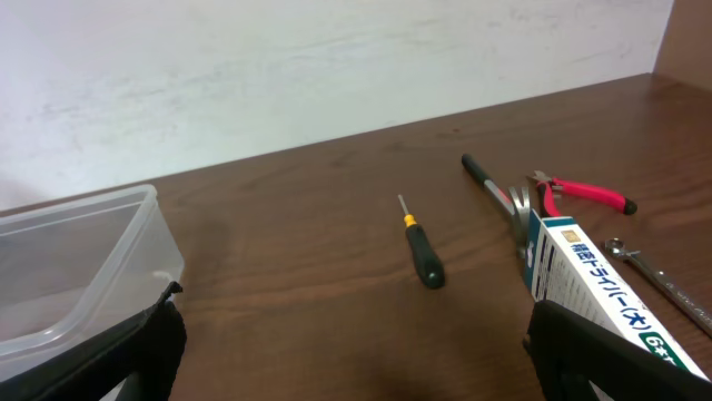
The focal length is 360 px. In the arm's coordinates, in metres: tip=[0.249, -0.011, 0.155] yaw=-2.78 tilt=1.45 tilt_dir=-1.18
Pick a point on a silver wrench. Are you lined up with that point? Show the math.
Silver wrench: pixel (656, 276)
Where the gripper would land if lowered vertically: below the image
Offset right in the image: about 0.203 m
Offset up in the image: about 0.140 m
Image right, in the arm's axes = (cos(yaw), sin(yaw)) = (cos(-2.78), sin(-2.78)) = (-0.935, -0.354)
Image up, in the arm's axes = (-sin(yaw), cos(yaw)) = (0.354, -0.935)
Move = offset right * image right + offset up * image up = 0.203 * (-0.935, -0.354) + 0.140 * (0.354, -0.935) = (-0.140, -0.203) m
Target = tip + move = (0.249, -0.011) + (-0.140, -0.203) = (0.109, -0.214) m
Distance to move = sqrt((-0.140)^2 + (-0.203)^2) = 0.247 m
Lined up (within 0.02 m)? 0.247 >= 0.02, so no
